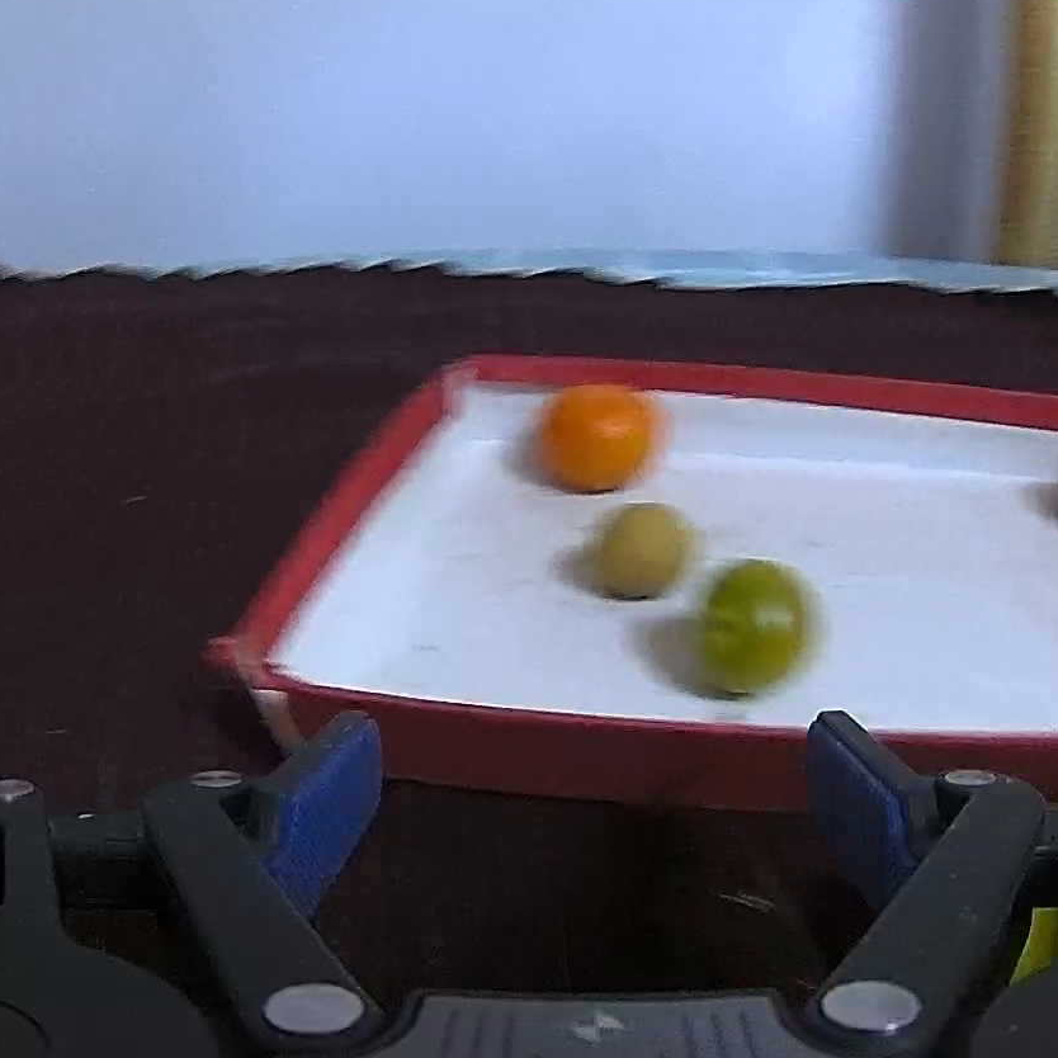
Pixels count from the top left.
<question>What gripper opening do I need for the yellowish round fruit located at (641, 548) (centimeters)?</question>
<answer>3.1 cm.</answer>
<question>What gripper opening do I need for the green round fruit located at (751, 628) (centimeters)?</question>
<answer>3.1 cm.</answer>
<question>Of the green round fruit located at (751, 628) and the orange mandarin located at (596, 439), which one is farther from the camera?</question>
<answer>The orange mandarin.</answer>
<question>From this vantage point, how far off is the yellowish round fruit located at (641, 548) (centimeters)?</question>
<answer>27.0 cm.</answer>
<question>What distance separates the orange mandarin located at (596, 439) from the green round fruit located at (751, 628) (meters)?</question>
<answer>0.114 m.</answer>
